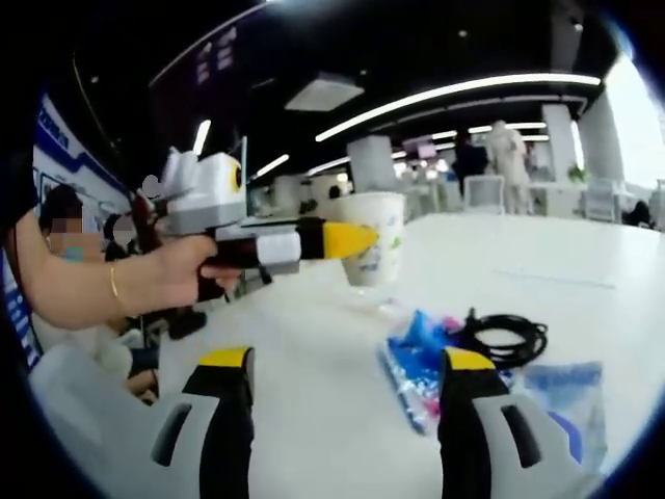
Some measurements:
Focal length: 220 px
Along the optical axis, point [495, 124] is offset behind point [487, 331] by 1.519 m.
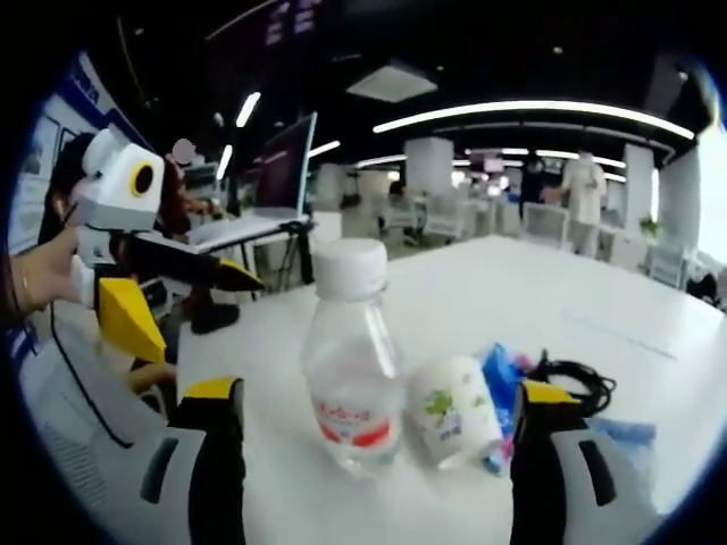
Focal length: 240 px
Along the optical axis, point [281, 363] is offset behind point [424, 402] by 0.114 m.
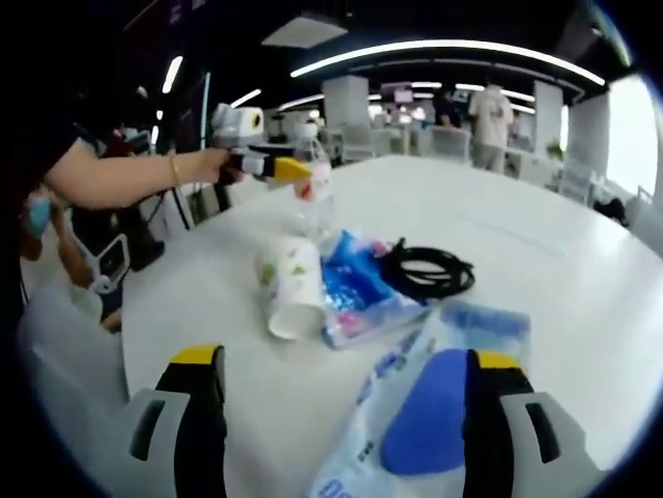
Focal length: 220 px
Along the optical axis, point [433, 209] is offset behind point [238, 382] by 0.269 m.
